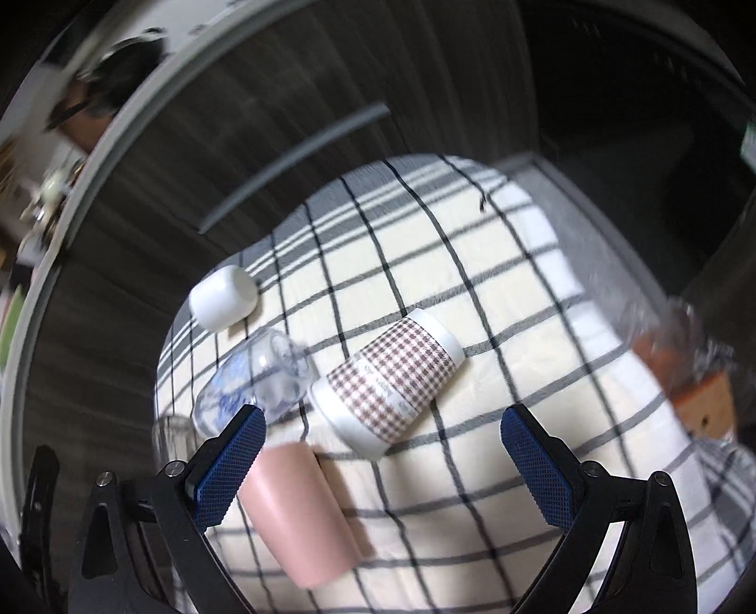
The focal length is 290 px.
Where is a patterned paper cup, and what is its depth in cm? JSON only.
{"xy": [371, 397], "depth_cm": 17.0}
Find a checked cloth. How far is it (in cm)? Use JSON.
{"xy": [447, 237], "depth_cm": 26.5}
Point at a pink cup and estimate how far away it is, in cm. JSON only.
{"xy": [289, 504], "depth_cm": 16.4}
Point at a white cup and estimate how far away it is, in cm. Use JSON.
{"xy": [224, 297], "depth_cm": 28.5}
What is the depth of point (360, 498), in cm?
20.6
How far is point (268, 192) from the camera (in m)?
0.652
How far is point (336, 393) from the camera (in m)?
0.173
